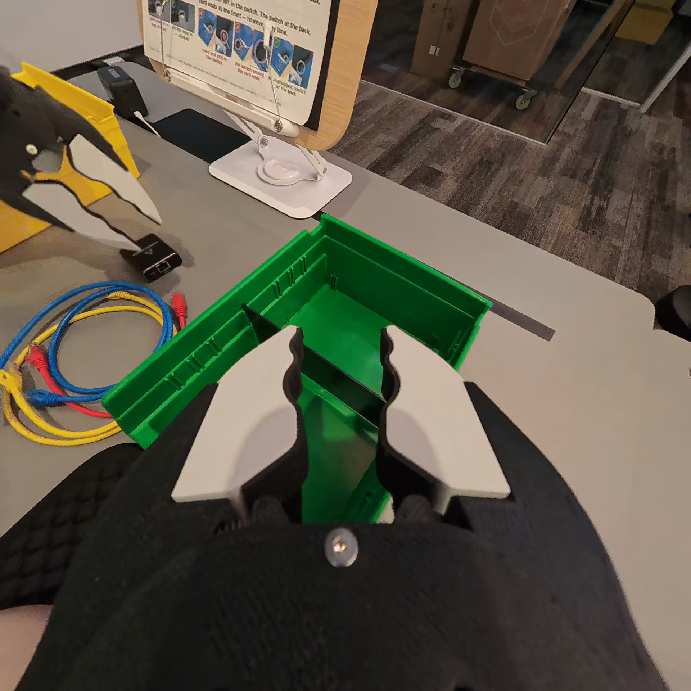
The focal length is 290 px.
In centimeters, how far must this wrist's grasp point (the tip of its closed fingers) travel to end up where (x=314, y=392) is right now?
20.1

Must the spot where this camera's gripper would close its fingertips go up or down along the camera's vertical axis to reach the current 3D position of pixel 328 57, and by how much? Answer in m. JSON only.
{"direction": "up", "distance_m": 0.298}

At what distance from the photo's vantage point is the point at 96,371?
0.332m

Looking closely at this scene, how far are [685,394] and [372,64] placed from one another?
136.74 inches

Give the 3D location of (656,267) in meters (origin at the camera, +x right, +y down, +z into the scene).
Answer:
(1.660, -0.417, 1.545)

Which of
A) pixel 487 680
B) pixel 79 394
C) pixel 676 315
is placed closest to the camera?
pixel 487 680

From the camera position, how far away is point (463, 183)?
1.812m

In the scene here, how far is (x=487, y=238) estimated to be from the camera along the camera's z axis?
489 millimetres

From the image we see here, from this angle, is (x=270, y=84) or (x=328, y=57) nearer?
(x=328, y=57)

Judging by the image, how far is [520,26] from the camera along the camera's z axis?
78.11 inches

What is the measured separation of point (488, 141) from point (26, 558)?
279.7cm

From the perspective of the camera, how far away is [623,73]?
9.582 feet

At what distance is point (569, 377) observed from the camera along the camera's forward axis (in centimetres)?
37.2

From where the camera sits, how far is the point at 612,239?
1.632 m

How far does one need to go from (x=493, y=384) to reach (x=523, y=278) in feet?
0.656

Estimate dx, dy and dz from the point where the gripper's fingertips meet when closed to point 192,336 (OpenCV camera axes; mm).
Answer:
(-135, -1, 112)

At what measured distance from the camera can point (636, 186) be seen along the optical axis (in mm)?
1919

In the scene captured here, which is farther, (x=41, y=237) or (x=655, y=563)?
(x=41, y=237)

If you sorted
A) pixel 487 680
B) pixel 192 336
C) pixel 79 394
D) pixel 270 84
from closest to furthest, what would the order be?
pixel 487 680 < pixel 192 336 < pixel 79 394 < pixel 270 84

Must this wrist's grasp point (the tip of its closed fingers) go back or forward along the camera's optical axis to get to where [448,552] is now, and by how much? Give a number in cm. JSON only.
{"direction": "back", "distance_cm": 9.6}

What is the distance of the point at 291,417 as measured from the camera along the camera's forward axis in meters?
0.081

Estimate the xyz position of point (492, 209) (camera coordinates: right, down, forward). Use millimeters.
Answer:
(860, -793, 1696)

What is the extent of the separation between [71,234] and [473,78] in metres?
3.512

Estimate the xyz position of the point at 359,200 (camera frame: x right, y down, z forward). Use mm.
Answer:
(25, -258, 516)

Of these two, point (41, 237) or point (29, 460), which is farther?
point (41, 237)

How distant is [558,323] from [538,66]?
112.54 inches

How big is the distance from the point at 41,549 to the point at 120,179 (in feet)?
1.094
